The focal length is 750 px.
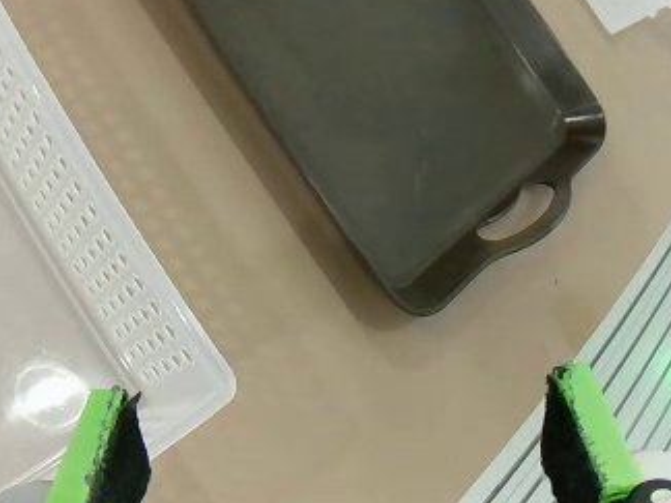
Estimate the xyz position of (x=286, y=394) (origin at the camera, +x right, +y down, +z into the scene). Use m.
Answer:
(-0.025, 0.076, 0.391)

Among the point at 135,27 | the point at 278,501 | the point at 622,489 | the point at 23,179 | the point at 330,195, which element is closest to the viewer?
the point at 622,489

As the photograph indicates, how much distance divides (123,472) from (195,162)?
0.939 feet

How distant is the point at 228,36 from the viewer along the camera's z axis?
434 millimetres

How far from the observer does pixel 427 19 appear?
1.740 ft

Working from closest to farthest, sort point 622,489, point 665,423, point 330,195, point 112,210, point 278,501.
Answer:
point 622,489 < point 112,210 < point 278,501 < point 330,195 < point 665,423

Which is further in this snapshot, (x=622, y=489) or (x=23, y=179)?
(x=23, y=179)

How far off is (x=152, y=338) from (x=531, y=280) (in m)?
0.29

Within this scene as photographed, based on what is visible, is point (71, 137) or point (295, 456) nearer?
point (71, 137)

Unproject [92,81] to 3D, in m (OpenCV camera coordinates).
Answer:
(-0.130, -0.090, 0.379)

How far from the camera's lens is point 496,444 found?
0.46 m

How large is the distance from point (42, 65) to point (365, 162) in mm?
201

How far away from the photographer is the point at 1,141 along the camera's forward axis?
32.8 centimetres

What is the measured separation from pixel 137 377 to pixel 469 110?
1.010 ft

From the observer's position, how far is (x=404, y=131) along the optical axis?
0.48 meters

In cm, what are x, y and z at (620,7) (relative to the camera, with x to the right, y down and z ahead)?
(27.1, -22.5, 64.7)

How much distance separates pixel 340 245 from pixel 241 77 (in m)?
0.11

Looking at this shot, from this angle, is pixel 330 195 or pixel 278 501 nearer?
pixel 278 501

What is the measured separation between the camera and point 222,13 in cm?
43.5

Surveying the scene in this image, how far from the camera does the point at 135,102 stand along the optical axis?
39.1 cm

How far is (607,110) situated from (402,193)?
27.1 centimetres

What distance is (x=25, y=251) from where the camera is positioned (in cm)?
33.6

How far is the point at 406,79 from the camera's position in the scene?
0.50m
